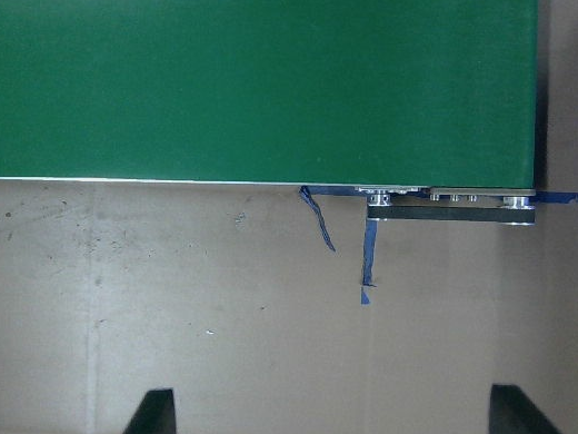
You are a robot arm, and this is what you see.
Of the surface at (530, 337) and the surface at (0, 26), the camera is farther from the surface at (530, 337).
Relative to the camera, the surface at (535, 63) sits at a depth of thirty-nine centimetres.
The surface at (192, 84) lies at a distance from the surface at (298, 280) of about nineteen centimetres.
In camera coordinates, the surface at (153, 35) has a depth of thirty-nine centimetres.
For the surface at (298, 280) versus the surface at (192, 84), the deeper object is the surface at (298, 280).
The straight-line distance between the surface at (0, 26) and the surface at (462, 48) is thirty-five centimetres.
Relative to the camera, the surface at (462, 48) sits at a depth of thirty-eight centimetres.
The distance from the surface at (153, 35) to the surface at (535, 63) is twenty-nine centimetres.
